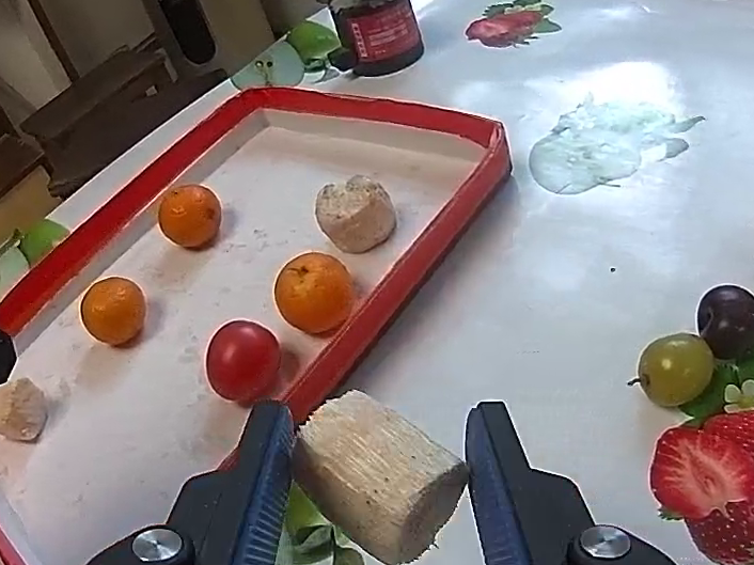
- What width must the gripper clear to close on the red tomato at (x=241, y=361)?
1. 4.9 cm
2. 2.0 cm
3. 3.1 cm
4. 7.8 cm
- 3
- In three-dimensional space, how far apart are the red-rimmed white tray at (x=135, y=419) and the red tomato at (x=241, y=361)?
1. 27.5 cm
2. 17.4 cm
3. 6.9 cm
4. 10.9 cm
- 3
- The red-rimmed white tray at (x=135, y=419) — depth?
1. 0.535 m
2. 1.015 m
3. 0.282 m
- 3
